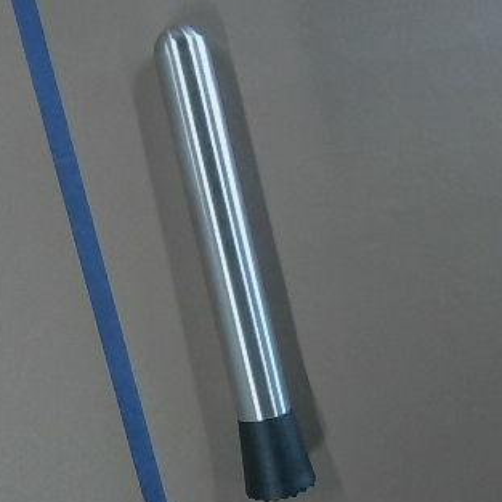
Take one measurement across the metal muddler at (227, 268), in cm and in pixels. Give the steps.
True size: about 20.6 cm
Opposite edges: (168, 28), (283, 496)
Size in pixels = sqrt((283 - 168)^2 + (496 - 28)^2) = 482 px
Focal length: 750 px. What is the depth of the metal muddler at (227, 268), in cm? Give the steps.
Depth = focal length * true size / size in pixels = 750 * 20.6 / 482 = 32.1 cm
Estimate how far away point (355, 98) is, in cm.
34.8
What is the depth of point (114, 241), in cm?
33.1
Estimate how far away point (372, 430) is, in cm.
35.6
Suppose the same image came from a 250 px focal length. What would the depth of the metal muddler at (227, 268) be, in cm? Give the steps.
Depth = focal length * true size / size in pixels = 250 * 20.6 / 482 = 10.7 cm
